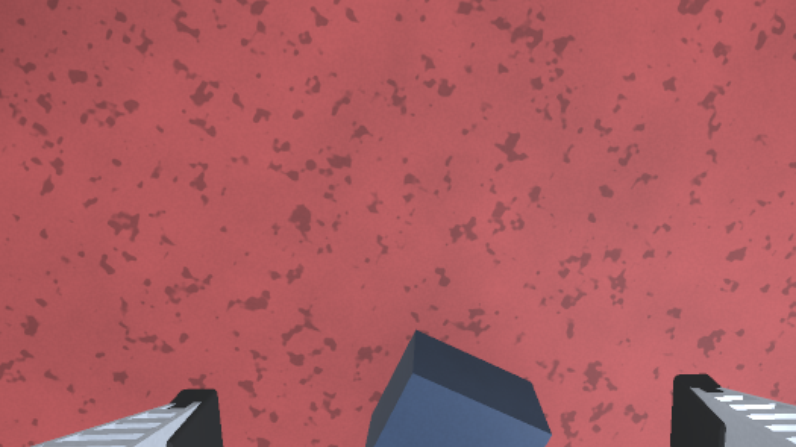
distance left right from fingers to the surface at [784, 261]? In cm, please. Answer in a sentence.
The left/right displacement of the surface at [784, 261] relative to the tool tip is 9.6 centimeters right.
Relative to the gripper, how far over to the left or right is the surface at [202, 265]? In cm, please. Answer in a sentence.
The left/right displacement of the surface at [202, 265] relative to the tool tip is 6.6 centimeters left.
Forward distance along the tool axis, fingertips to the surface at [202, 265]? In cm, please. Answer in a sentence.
The surface at [202, 265] lies ahead of the gripper tips, along the gripper axis, by 2.0 centimeters.
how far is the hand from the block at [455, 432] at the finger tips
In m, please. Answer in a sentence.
The block at [455, 432] lies roughly 0.004 meters from the fingertips.
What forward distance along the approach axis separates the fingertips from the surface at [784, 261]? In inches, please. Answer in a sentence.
Moving straight along its axis, the tool tip reaches the level of the surface at [784, 261] after 0.9 inches.
